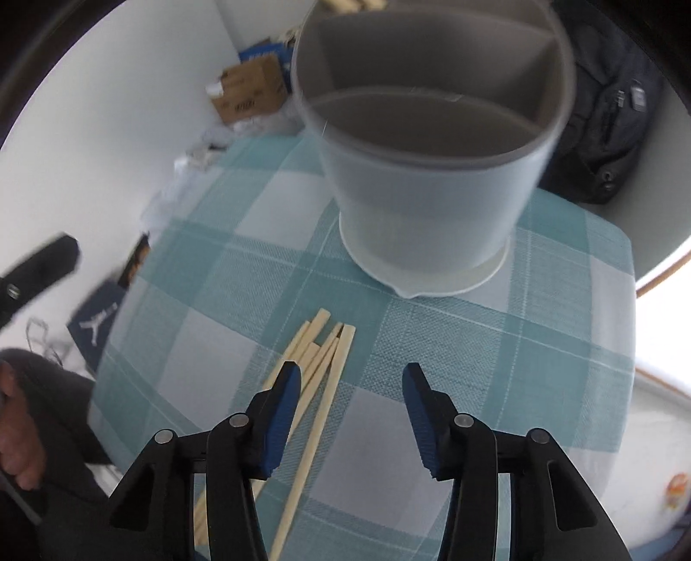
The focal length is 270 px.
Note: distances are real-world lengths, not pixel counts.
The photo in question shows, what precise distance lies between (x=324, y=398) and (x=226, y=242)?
13.7 centimetres

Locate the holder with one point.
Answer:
(428, 194)

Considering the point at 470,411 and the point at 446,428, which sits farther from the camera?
the point at 470,411

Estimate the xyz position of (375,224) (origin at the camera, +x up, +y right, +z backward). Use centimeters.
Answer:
(3.0, 0.9, -10.4)

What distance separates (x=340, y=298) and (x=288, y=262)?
0.046 m

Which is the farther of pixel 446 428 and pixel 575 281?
pixel 575 281

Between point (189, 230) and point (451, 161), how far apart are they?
0.728 ft

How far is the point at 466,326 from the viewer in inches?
5.47

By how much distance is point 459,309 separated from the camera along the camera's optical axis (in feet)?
0.470

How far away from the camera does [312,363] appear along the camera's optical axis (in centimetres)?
14.1

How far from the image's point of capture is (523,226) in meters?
0.159

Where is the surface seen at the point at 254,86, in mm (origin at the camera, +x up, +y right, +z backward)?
(759, -358, -675)

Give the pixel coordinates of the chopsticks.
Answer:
(320,376)

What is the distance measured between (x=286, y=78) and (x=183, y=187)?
642mm

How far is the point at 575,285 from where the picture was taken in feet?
0.447

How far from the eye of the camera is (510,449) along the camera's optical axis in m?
0.063

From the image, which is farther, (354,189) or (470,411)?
(470,411)

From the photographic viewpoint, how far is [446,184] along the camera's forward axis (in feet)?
0.222

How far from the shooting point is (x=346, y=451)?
0.401 feet
